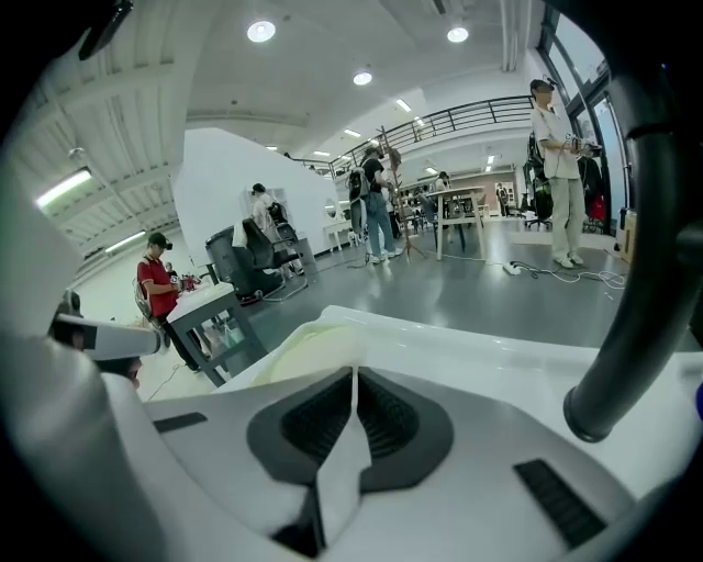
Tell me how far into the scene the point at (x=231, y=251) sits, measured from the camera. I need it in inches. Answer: 69.9 in
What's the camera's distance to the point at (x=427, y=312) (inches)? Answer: 39.8 in
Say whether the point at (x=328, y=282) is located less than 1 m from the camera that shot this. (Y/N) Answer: N
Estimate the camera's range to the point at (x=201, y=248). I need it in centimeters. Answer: 191.7 cm
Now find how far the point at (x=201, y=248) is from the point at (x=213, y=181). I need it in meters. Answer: 1.231 m
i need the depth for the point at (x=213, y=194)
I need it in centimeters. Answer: 206.9 cm
